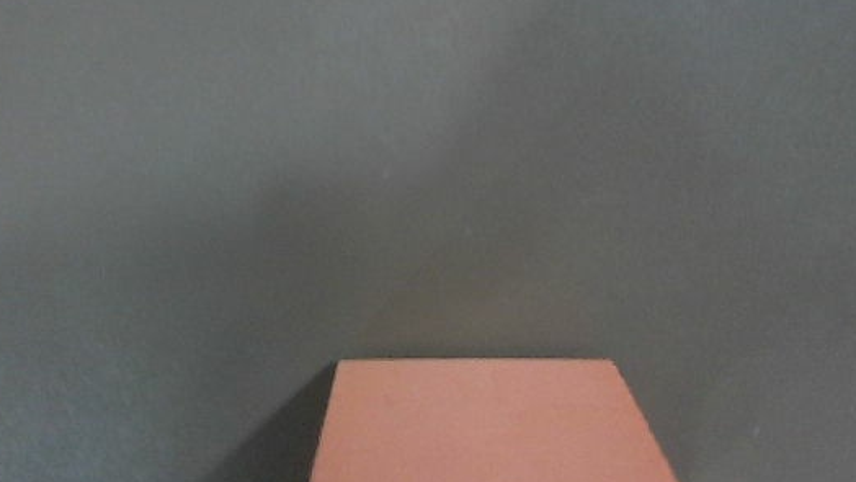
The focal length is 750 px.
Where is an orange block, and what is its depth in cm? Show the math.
Pixel: (432, 441)
Edges: (319, 443), (655, 443)
Span in pixels = 655 - 319 = 336 px
Real span ≈ 6.3 cm
Distance = focal length · real span / span in pixels = 750 · 6.3 / 336 = 14.1 cm
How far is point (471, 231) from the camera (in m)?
0.166
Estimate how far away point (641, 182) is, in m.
0.165
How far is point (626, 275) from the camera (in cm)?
16.7
